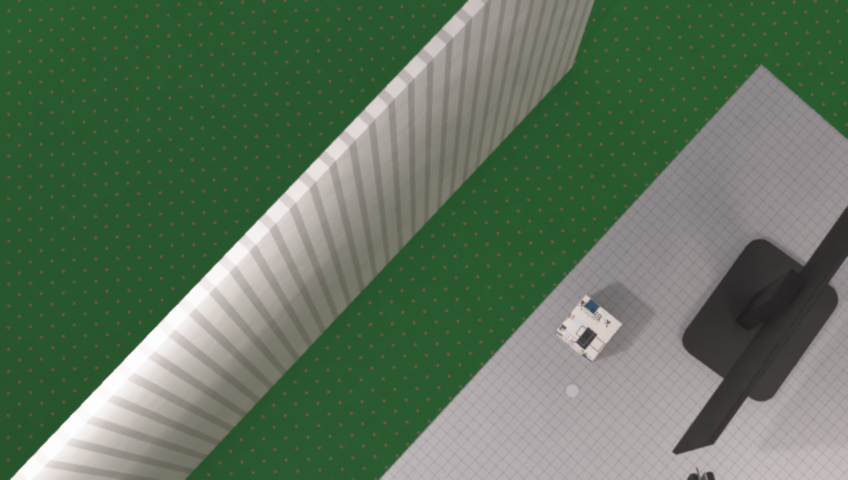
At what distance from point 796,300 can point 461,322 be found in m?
1.253

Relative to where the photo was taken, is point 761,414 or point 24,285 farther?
point 24,285

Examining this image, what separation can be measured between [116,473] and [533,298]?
43.55 inches

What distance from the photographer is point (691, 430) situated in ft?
8.133

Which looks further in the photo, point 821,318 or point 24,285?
point 24,285

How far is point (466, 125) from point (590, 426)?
2.110 ft

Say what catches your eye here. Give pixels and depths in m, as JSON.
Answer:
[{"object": "monitor", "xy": [745, 317], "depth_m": 2.608}]

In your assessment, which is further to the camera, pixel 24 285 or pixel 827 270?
pixel 24 285

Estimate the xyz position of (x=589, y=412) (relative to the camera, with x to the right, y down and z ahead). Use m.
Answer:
(0.259, 0.270, 2.666)

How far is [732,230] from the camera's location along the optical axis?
2715 millimetres

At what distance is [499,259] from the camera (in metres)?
3.558

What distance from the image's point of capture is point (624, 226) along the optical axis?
2.715 m

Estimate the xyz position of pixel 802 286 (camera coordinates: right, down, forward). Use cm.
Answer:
(53.6, 6.6, 241.5)

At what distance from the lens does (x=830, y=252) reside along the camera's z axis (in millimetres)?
2379

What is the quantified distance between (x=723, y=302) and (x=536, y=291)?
2.935ft

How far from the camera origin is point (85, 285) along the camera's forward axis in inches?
139.63

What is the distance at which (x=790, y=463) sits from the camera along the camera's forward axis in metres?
2.654

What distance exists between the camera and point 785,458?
2655mm
